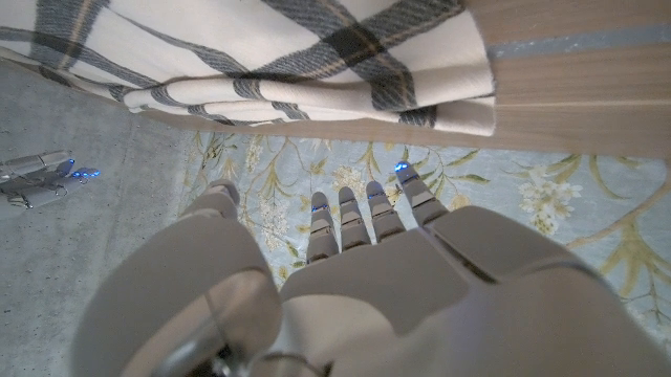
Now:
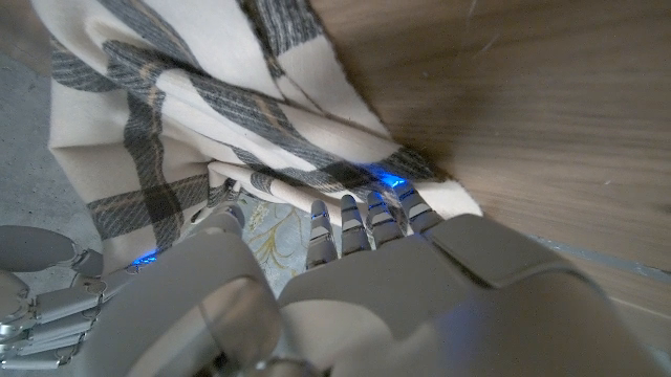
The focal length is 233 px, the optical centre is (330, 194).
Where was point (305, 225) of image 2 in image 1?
[302, 150]
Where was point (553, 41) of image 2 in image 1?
out of view
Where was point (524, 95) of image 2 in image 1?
out of view
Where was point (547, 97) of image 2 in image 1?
out of view
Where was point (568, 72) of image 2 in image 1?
out of view
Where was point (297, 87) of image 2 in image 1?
out of view
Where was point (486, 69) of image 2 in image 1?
out of view
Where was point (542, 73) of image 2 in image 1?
out of view
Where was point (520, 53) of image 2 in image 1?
out of view
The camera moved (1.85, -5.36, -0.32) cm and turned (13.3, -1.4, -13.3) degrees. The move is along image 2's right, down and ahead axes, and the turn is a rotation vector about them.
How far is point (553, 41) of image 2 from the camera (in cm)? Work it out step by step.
Match in image 1: out of view, so can't triangulate
Depth by eye ≈ 7.2 cm
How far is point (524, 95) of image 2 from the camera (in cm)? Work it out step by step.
Match in image 1: out of view, so can't triangulate
Depth by eye ≈ 9.1 cm
